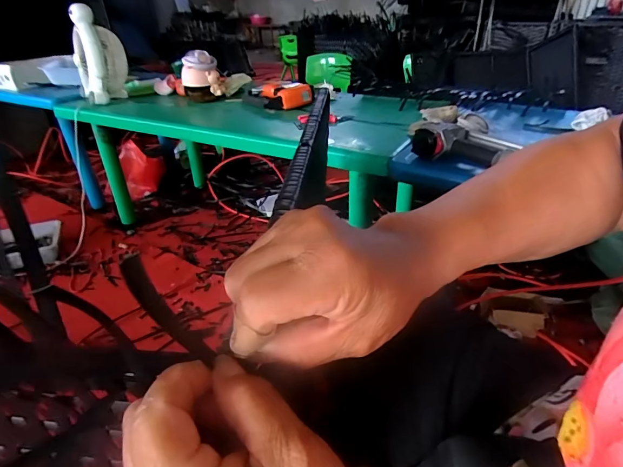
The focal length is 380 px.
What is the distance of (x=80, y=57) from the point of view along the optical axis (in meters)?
1.245

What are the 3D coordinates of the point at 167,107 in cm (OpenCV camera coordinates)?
(-47.1, -41.4, 124.7)

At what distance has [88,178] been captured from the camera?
164.5 cm

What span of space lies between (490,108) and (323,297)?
1.081m

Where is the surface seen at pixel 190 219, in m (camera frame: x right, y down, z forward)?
(-0.505, -0.060, 1.589)

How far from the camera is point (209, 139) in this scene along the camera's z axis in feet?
3.264

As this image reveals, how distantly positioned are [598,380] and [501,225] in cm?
9.2

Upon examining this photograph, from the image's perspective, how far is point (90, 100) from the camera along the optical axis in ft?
4.151

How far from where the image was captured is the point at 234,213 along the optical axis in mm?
1655

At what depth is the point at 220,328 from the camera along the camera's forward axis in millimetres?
1043

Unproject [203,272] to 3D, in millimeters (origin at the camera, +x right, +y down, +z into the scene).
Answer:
(-348, 125, 1227)

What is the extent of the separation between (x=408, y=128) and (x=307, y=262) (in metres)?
0.874

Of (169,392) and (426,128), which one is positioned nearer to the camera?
(169,392)

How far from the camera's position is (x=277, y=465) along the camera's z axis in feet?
0.436

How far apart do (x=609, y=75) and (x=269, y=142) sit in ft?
5.826

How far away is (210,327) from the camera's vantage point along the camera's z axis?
3.429 feet

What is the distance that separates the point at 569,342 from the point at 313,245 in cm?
109.5

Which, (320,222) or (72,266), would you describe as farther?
(72,266)

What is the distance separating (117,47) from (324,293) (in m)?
1.546

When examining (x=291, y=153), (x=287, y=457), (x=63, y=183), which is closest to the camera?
(x=287, y=457)

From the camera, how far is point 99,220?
161.1 centimetres

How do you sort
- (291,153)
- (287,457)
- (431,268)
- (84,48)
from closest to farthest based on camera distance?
(287,457)
(431,268)
(291,153)
(84,48)
